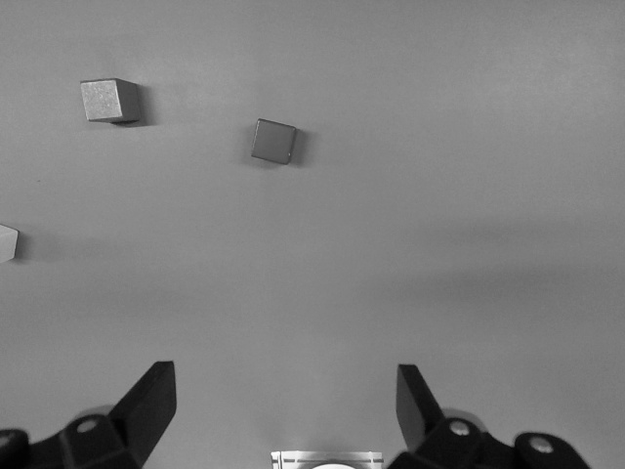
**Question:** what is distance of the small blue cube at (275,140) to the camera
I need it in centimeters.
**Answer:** 48.6 centimetres.

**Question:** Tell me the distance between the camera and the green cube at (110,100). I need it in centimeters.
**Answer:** 48.3 centimetres.

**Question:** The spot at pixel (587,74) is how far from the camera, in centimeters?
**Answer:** 49.9 centimetres.

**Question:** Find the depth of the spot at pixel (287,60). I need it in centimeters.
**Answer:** 50.9 centimetres.

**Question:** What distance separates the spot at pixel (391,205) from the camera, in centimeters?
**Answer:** 55.1 centimetres.

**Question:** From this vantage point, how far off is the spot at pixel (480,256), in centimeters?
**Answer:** 56.4 centimetres.

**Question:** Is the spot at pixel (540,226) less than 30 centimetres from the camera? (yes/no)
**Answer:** No.

